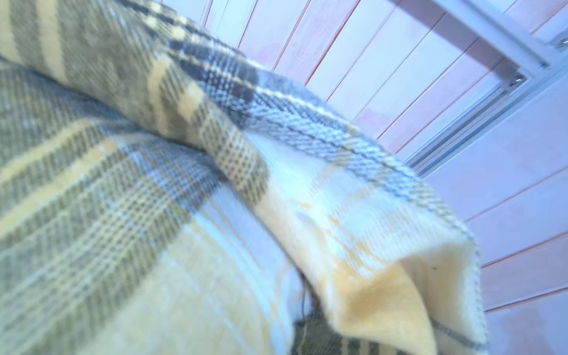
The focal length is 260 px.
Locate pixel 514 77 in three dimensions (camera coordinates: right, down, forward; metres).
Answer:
(0.354, -0.146, 0.474)

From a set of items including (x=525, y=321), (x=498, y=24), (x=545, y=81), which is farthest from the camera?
(x=545, y=81)

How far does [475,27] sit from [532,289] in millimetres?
333

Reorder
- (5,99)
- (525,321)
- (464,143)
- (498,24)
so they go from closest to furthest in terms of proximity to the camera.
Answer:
(5,99) < (525,321) < (498,24) < (464,143)

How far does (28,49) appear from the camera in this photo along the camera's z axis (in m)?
0.05

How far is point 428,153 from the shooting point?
1.858 feet

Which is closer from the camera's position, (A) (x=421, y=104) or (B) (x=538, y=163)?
(B) (x=538, y=163)

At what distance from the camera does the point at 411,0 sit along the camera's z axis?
1.344 feet

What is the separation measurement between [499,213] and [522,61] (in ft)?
0.69

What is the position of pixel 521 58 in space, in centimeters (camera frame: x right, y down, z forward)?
(33.7, -16.0, 44.0)

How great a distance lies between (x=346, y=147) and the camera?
72 mm

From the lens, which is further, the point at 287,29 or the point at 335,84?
the point at 335,84

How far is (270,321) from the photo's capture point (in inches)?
2.37

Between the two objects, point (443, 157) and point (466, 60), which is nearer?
point (466, 60)

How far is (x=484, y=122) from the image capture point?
0.50 metres

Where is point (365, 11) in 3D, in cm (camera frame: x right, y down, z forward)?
(11.5, -22.7, 41.1)

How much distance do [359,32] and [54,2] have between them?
1.463 ft

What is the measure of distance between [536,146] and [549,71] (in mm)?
102

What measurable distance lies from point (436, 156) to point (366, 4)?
301mm

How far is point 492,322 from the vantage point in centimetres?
39.9

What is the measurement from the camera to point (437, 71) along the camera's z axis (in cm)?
47.4

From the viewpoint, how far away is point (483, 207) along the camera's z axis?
47.1cm

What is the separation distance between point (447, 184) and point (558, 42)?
0.23 meters
